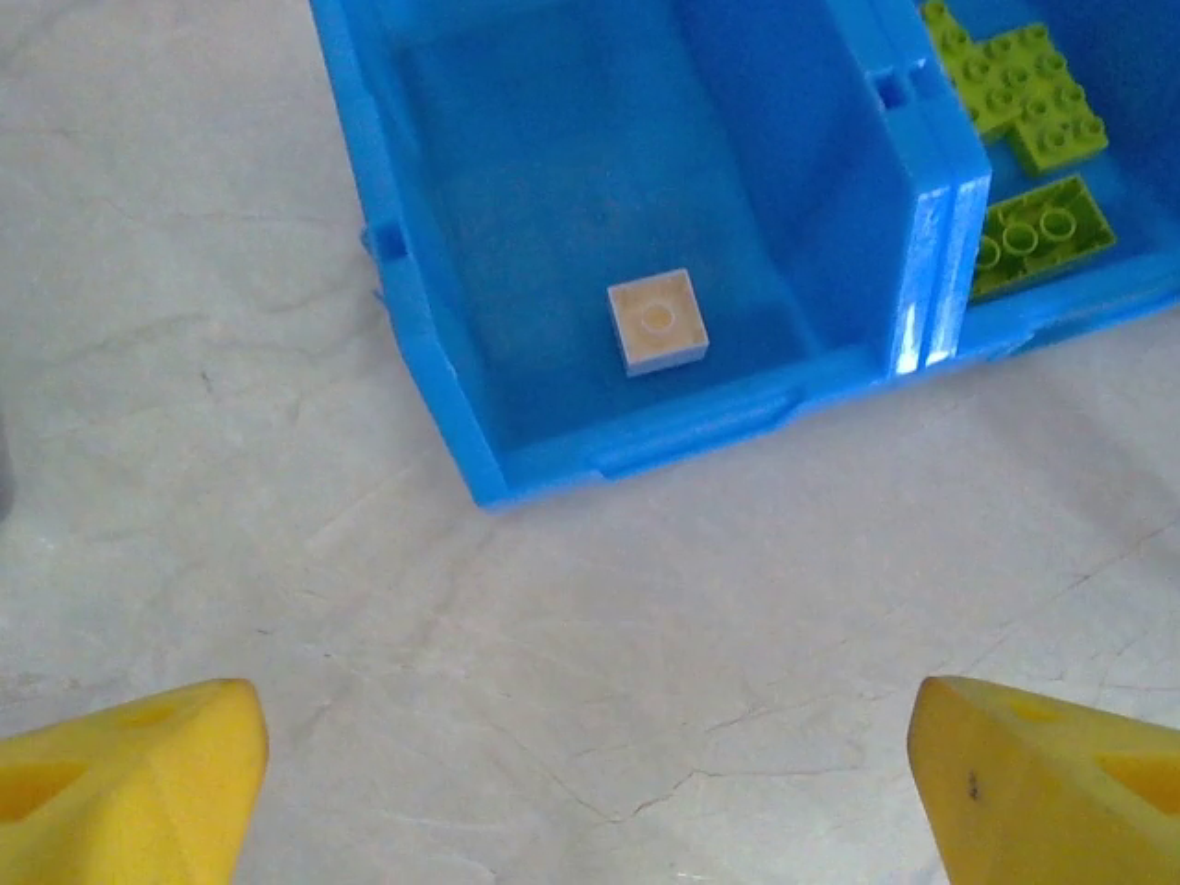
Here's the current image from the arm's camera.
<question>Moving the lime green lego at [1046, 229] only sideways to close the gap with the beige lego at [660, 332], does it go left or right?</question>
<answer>left</answer>
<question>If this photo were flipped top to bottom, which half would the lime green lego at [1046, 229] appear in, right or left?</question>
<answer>right</answer>
